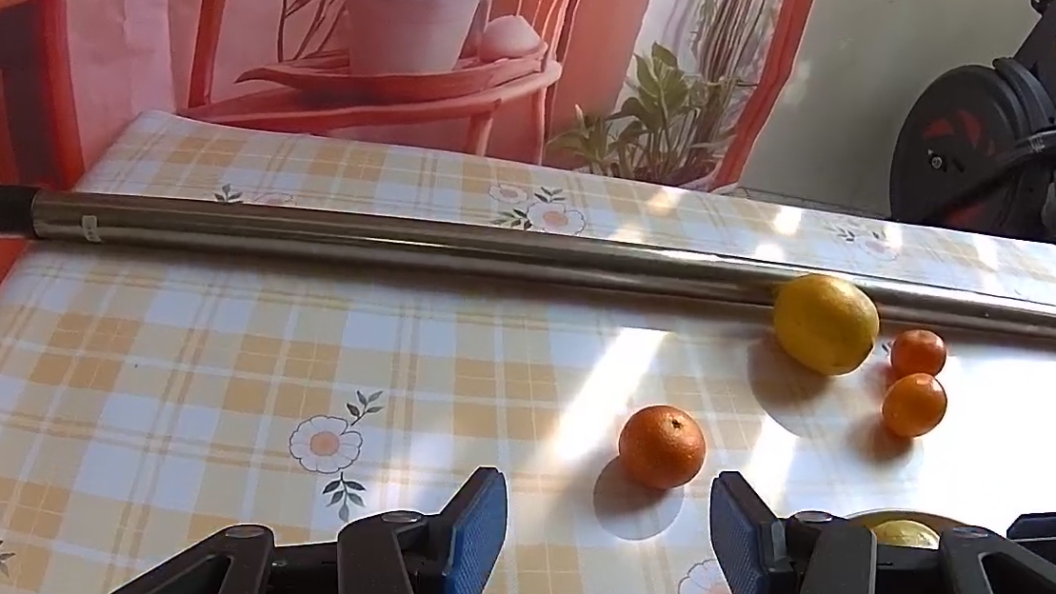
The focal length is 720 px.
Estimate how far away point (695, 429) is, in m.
0.306
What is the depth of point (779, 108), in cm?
153.9
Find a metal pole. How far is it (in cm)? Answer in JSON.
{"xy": [377, 242], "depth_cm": 36.5}
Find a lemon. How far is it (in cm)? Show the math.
Pixel: (821, 319)
Opposite edges: (778, 294), (870, 349)
Size in the image = sqrt((870 - 778)**2 + (349 - 294)**2) = 107 px
Real size ~ 6.1 cm
Depth = focal length * real size / size in the image = 720 * 6.1 / 107 = 41.0 cm
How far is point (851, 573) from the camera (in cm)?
8.4
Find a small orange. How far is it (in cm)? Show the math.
Pixel: (663, 447)
Opposite edges: (618, 446), (705, 446)
Size in the image = 705 - 618 = 87 px
Real size ~ 3.7 cm
Depth = focal length * real size / size in the image = 720 * 3.7 / 87 = 30.6 cm
